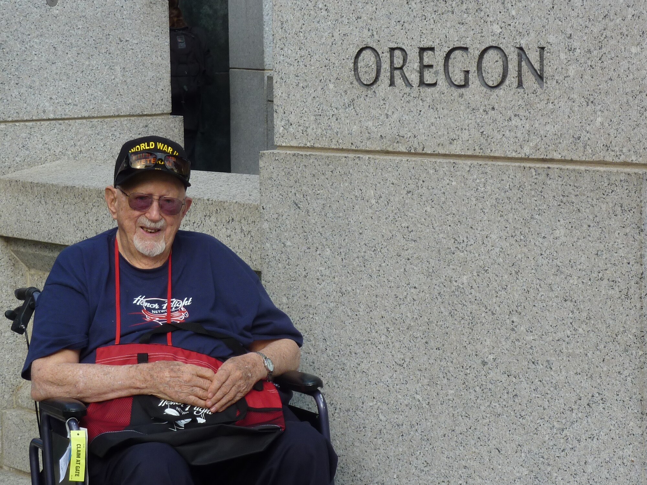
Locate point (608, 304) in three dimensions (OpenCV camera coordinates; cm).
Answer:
(89, 19, 269)

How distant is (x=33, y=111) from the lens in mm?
4527

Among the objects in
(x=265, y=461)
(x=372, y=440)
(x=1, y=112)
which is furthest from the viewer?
(x=1, y=112)

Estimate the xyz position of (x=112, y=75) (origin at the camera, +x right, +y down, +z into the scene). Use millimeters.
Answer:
(-1184, -940, 4844)

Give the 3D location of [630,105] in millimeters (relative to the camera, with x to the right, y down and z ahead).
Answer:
(917, -409, 2578)

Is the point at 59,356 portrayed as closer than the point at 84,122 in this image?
Yes

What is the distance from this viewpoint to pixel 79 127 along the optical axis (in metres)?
4.76

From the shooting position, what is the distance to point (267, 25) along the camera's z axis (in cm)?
806

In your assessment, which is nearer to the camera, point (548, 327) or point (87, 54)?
point (548, 327)

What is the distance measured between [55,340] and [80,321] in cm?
10

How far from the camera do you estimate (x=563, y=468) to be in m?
2.85

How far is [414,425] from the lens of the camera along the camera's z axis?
312 cm

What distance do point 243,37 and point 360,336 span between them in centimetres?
563

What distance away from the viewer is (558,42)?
8.75 feet

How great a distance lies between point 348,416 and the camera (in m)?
3.26

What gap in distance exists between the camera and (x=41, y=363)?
8.63ft

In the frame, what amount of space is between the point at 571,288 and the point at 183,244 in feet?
4.25

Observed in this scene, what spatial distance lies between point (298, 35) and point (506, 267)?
116 centimetres

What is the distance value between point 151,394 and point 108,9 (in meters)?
2.90

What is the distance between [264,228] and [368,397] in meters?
0.76

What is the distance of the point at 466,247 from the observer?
9.58 feet

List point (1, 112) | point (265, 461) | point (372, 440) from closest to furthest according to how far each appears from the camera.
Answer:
point (265, 461) → point (372, 440) → point (1, 112)

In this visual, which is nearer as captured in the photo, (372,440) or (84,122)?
(372,440)
